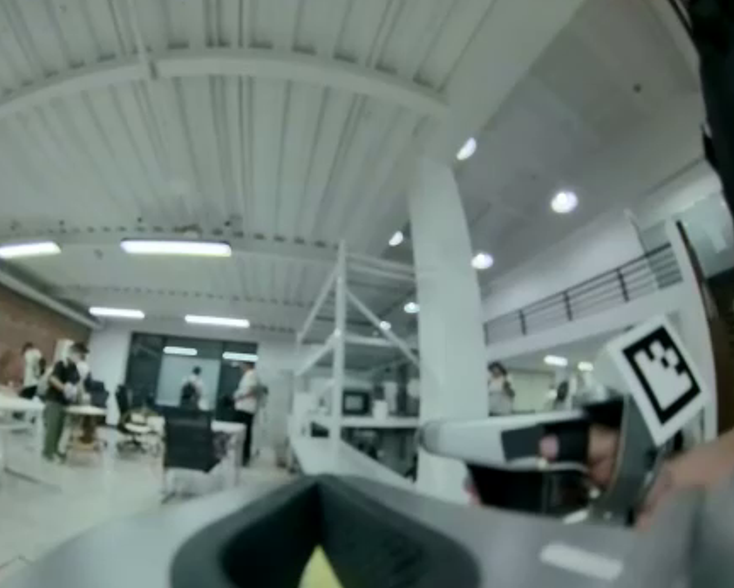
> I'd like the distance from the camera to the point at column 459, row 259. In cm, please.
141.8 centimetres.
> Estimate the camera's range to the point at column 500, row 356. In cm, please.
734.1 centimetres.
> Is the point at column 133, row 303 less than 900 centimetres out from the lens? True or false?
True.
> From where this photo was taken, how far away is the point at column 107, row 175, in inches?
62.2 inches.
